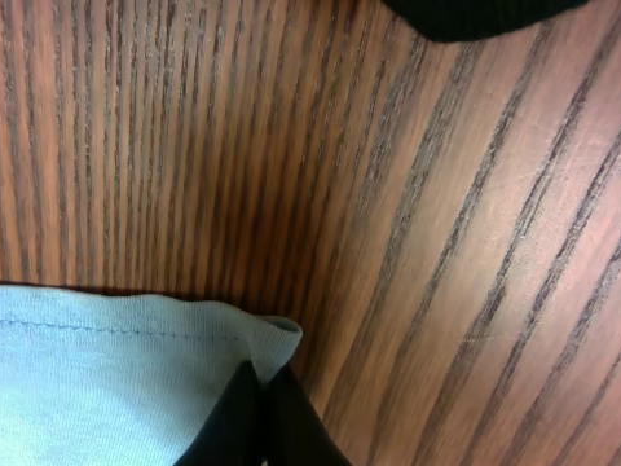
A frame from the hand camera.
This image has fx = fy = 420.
required lateral move for the pale blue cloth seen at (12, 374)	left
the pale blue cloth distance from viewpoint	103 millimetres
